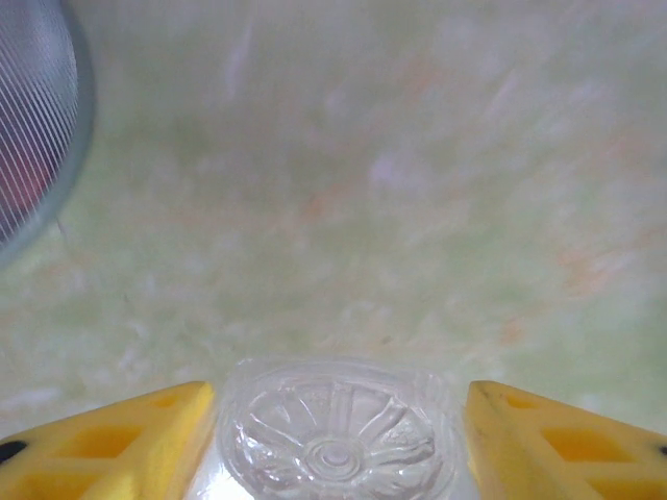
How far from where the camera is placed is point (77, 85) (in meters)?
0.212

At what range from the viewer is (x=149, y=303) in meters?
0.212

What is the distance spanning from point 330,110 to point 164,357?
15.7 cm

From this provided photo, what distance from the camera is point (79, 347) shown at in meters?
0.211

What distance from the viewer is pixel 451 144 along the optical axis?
0.220m

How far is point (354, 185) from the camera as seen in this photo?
0.714ft

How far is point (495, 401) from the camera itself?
3.09 inches

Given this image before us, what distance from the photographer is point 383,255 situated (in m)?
0.216

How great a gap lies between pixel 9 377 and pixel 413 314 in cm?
21.1

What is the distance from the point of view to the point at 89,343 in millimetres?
211

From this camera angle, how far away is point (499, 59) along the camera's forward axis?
22.3 centimetres

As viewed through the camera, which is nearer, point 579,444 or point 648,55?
point 579,444

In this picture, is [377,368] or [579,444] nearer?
[579,444]

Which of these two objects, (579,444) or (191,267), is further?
(191,267)

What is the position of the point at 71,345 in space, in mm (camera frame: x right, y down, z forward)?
(-136, 50, 211)

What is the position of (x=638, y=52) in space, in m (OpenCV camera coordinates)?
(0.169, -0.109, 0.225)

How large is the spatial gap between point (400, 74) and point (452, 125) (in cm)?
4.0

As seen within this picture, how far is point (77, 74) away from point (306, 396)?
0.205 meters

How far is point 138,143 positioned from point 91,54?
0.182 ft

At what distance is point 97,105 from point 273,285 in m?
0.135

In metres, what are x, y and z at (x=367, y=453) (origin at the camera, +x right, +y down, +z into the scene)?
(0.016, 0.097, 0.193)
